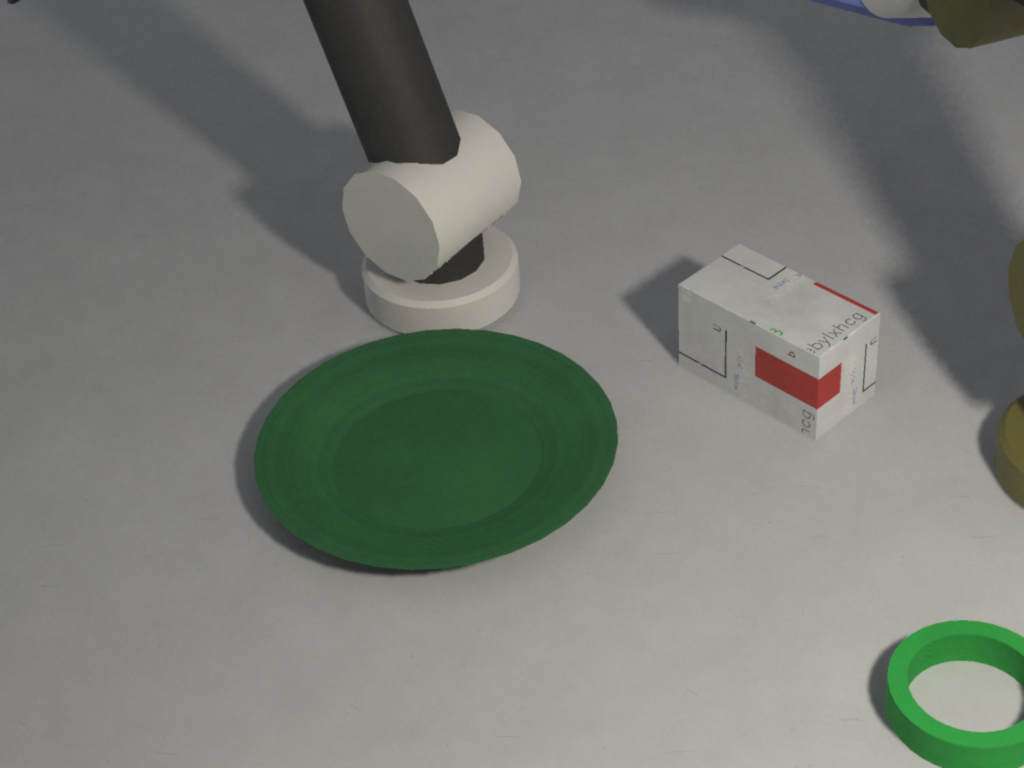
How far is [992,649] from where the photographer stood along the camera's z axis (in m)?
1.11

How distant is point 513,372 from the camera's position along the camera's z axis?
53.11 inches

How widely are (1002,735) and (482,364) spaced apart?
19.16 inches

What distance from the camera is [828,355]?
1.25 metres

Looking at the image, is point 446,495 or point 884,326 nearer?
point 446,495

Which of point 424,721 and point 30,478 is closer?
point 424,721

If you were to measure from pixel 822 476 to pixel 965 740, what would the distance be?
0.26 m

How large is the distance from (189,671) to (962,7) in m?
0.68

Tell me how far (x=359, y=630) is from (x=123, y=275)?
465 mm

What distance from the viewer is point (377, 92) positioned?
1.32m

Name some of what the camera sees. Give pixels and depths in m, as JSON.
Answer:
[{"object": "box", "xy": [778, 340], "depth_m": 1.261}]

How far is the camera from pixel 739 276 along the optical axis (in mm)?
1315

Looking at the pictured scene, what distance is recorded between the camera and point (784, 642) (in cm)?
114.1

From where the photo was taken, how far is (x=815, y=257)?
1.46 meters

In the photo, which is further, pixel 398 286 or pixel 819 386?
pixel 398 286

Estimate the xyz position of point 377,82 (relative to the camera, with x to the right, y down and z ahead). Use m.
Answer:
(-0.097, -0.217, 1.315)

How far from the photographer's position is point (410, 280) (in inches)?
54.44

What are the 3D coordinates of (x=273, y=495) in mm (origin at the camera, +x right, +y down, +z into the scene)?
(-163, 76, 1251)
